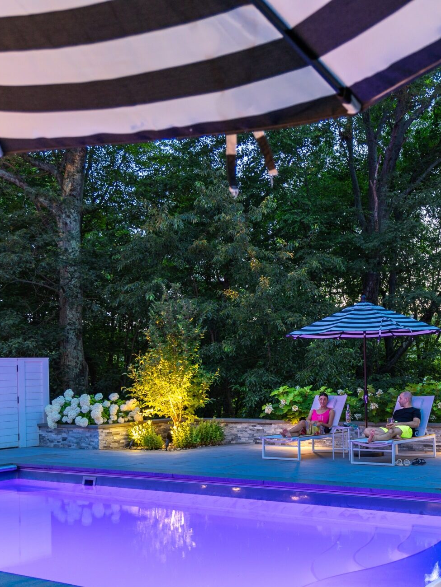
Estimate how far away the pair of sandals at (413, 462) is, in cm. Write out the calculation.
Opposite edges: (395, 463), (425, 461)
True size ≈ 38.9 cm
Size in pixels = sqrt((425 - 395)^2 + (463 - 461)^2) = 30 px
Focal length ≈ 700 px
Depth = focal length * true size / size in pixels = 700 * 38.9 / 30 = 907.7 cm
